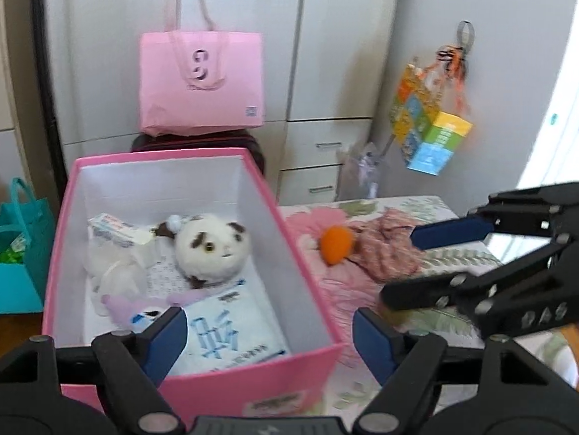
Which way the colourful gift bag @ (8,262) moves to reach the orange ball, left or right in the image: right.
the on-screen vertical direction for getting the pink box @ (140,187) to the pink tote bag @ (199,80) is up
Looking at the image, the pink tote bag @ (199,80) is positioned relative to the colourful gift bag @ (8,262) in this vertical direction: up.
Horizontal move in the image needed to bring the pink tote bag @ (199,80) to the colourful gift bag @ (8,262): left.
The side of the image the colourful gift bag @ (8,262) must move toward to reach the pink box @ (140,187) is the right.
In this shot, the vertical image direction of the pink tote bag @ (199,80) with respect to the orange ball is up.
